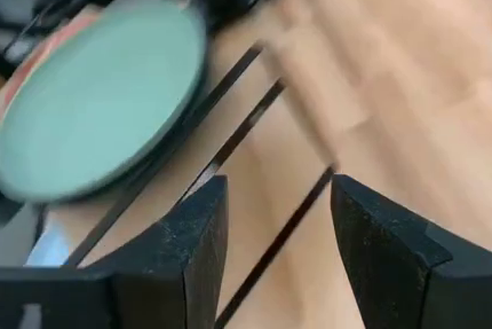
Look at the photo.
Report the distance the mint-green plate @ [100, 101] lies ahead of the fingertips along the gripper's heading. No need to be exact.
Only counting the approach direction, the mint-green plate is forward of the fingertip plane by 8 inches.
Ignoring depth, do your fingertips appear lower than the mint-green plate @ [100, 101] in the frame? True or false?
True.
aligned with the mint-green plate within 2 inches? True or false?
false
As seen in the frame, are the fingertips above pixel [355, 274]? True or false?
True.
